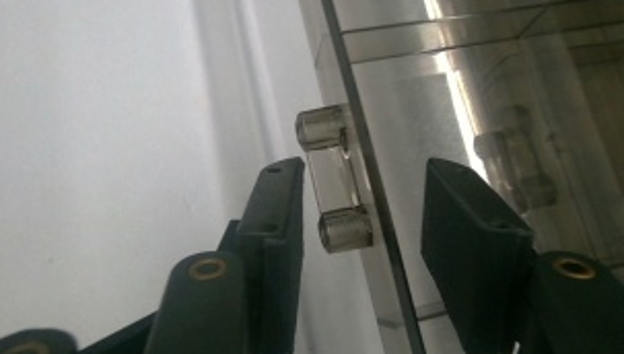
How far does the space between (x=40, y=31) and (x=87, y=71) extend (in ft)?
0.070

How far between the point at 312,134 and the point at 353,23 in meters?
0.099

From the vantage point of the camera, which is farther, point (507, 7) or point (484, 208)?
point (507, 7)

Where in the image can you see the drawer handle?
[334,190]

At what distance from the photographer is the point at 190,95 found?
0.155 meters

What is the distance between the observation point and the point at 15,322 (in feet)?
0.420

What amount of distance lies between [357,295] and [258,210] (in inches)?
3.13

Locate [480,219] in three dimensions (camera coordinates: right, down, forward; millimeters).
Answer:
(28, 7, 74)

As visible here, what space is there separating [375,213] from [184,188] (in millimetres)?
80

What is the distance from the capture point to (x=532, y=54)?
0.148 meters

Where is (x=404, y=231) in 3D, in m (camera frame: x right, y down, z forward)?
(0.032, 0.019, 0.154)

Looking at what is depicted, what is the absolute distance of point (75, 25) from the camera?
6.04 inches

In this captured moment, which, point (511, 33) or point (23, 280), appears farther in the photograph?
point (511, 33)

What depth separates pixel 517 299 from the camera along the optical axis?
7.3 centimetres

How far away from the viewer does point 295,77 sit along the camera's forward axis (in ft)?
0.537

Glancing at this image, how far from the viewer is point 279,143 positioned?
156 mm

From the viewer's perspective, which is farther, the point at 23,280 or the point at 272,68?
the point at 272,68

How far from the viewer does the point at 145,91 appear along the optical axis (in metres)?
0.152
